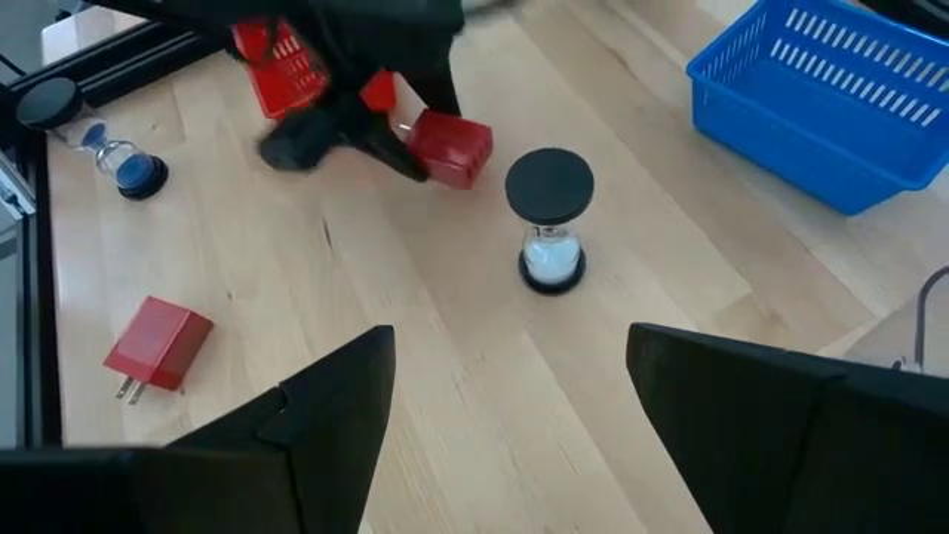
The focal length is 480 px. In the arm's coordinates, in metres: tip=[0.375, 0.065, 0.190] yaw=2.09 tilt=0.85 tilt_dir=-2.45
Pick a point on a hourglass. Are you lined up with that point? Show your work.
Hourglass: at (552, 220)
Spot straight below the gripper: (555, 450)
Error right in the picture ~ 0.010 m
Error up in the picture ~ 0.099 m
Picture right, in the arm's axes = (cos(yaw), sin(yaw)) = (cos(2.09), sin(2.09)) = (-0.496, 0.868)
Picture up, in the arm's axes = (-sin(yaw), cos(yaw)) = (-0.868, -0.496)
Move = error right * picture right + error up * picture up = 0.010 * (-0.496, 0.868) + 0.099 * (-0.868, -0.496) = (-0.091, -0.040) m
New position = tip + move = (0.375, 0.065) + (-0.091, -0.040) = (0.284, 0.025) m
Length of the move = sqrt((-0.091)**2 + (-0.040)**2) = 0.099 m
Lined up (within 0.02 m)? 0.099 >= 0.02, so no
